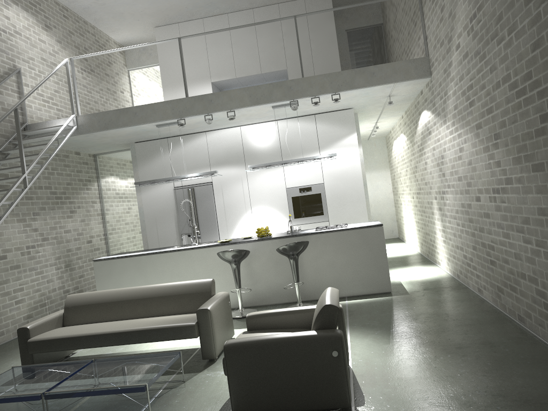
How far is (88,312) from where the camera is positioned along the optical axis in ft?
17.9

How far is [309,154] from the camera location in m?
8.69

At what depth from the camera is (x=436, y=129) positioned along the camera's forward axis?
7.05m

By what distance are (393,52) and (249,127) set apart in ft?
12.6

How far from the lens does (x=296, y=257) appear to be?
6.33 metres

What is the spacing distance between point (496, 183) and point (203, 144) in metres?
5.61

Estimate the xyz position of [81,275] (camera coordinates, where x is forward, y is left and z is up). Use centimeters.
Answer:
(891, 361, -132)

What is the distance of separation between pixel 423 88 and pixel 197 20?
5.98m

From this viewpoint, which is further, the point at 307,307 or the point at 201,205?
the point at 201,205

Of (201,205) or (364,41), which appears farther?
(364,41)

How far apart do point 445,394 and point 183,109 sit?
18.6 ft

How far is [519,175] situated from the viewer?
409cm

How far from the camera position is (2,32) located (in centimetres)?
759

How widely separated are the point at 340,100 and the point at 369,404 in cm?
552

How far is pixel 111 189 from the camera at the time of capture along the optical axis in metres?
9.93

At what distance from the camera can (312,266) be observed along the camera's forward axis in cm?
682

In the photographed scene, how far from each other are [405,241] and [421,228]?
307cm

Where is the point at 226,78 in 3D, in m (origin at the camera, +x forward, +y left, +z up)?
(11.04, 1.11, 2.96)

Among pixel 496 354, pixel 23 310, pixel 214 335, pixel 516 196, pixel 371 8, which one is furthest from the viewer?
pixel 371 8

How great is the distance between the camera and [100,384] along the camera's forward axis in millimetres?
3632

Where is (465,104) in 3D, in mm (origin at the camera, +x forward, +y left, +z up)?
(5416, -2183, 1157)

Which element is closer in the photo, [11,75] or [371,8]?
[11,75]

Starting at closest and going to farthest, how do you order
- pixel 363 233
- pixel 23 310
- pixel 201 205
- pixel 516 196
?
pixel 516 196
pixel 363 233
pixel 23 310
pixel 201 205
